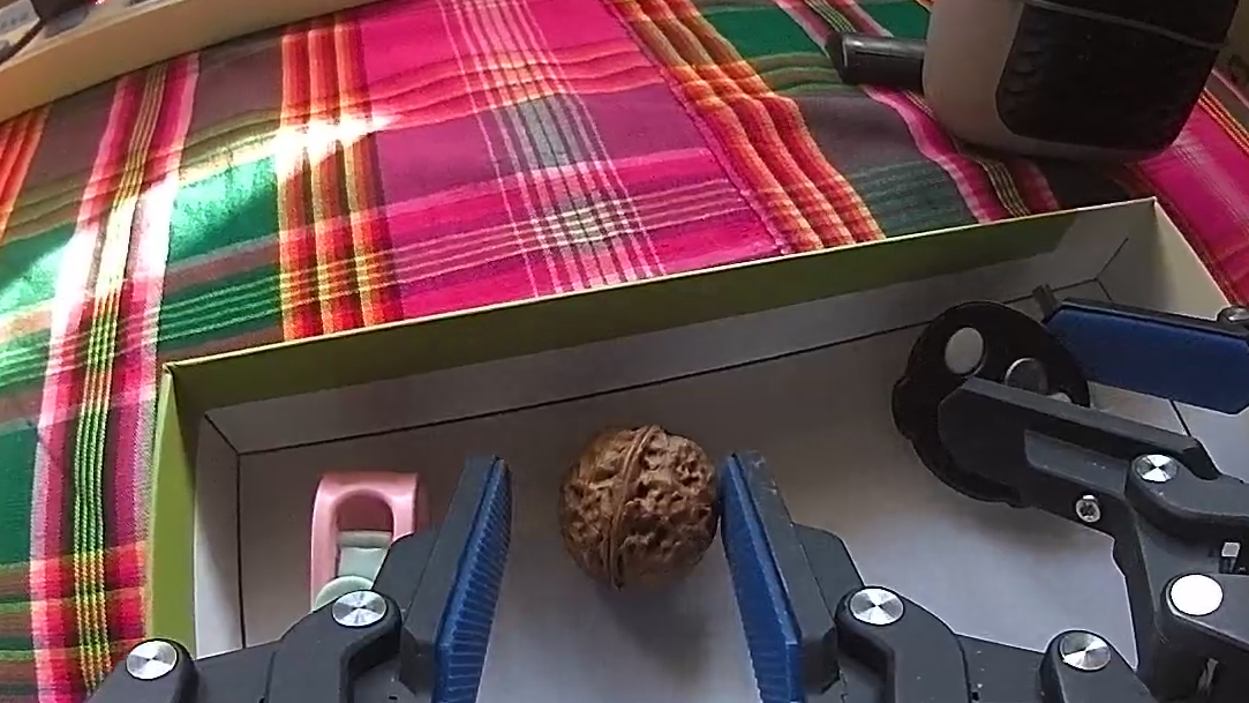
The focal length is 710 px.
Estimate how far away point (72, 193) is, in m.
0.190
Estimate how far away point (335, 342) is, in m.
0.117
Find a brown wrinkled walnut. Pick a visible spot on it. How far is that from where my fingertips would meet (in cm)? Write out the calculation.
Where the fingertips would meet: at (611, 476), depth: about 13.1 cm
Brown wrinkled walnut: at (641, 487), depth: about 11.5 cm
Ahead = object depth - fingertip depth = 11.5 - 13.1 = -1.6 cm
Right of the fingertips: about 0.5 cm
Down from the fingertips: about -0.2 cm
Straight-line distance = sqrt(ahead^2 + right^2 + down^2) = sqrt((-1.6)^2 + 0.5^2 + (-0.2)^2) = 1.7 cm
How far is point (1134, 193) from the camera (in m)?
0.212
